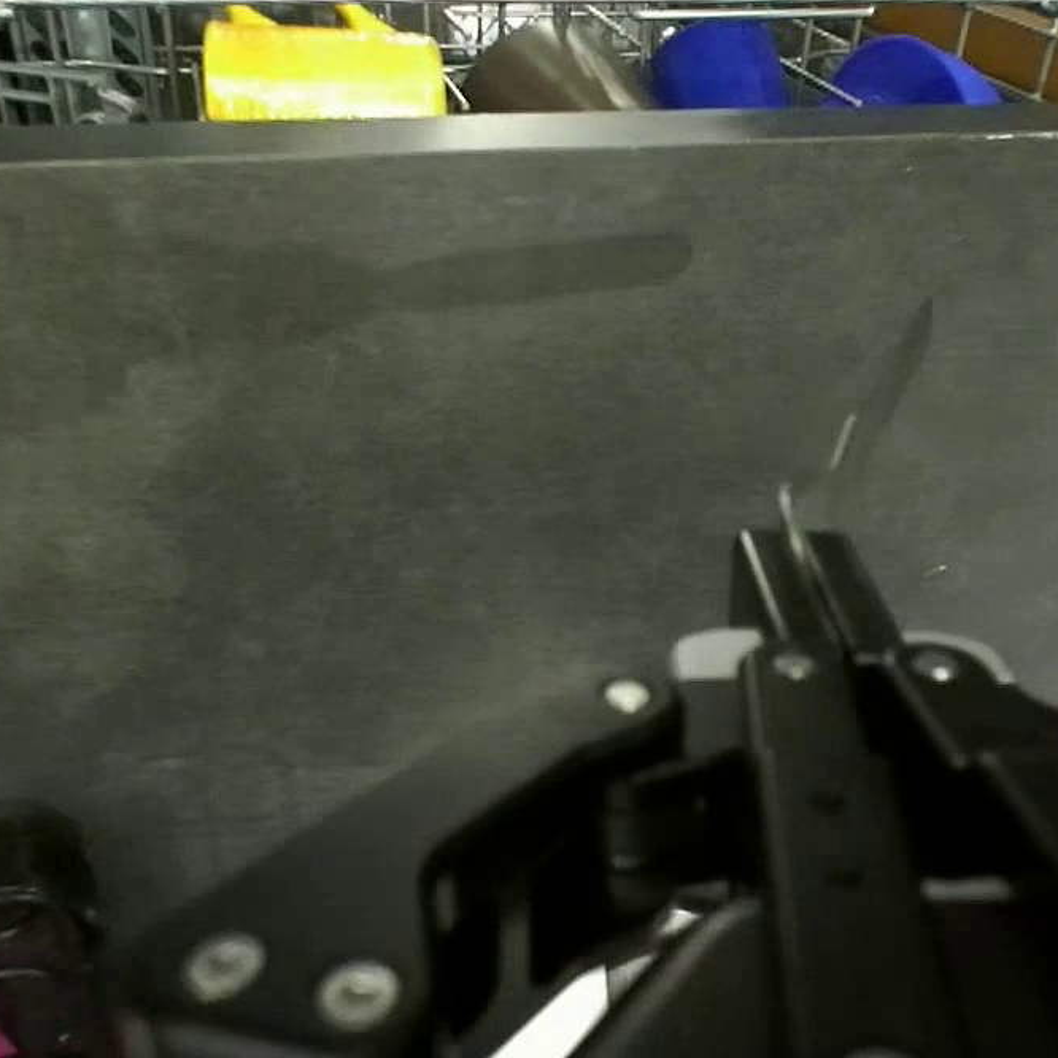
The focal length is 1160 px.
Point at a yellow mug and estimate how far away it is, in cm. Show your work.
Location: (281, 70)
Opposite edges: (203, 63), (440, 60)
Size in pixels = sqrt((440 - 203)^2 + (63 - 60)^2) = 237 px
Physical size: about 9.6 cm
Distance = focal length * physical size / size in pixels = 1160 * 9.6 / 237 = 47.0 cm
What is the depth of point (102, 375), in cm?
34.9
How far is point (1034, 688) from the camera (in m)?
0.563
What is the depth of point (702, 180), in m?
0.373
